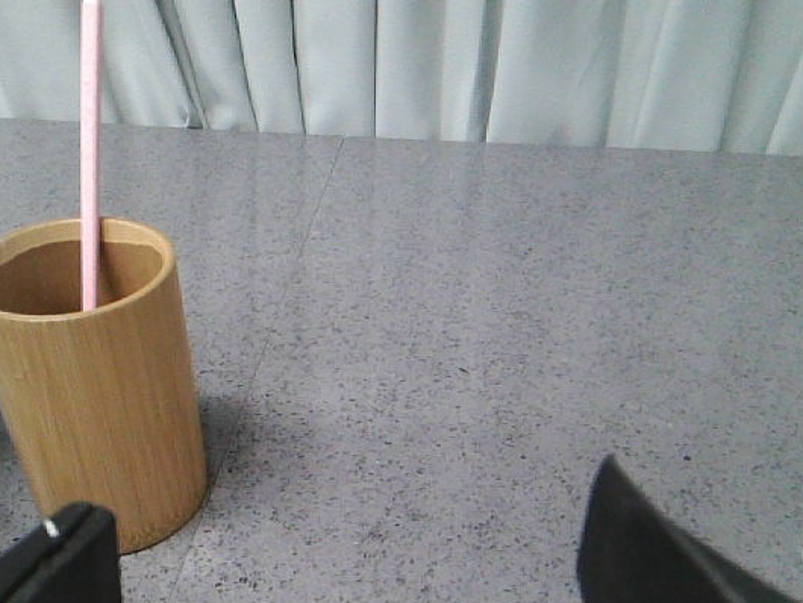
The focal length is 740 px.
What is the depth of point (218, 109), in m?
0.750
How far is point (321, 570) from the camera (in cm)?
33.3
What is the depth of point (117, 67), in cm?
75.2
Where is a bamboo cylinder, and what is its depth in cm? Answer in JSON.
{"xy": [94, 385], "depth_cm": 28.4}
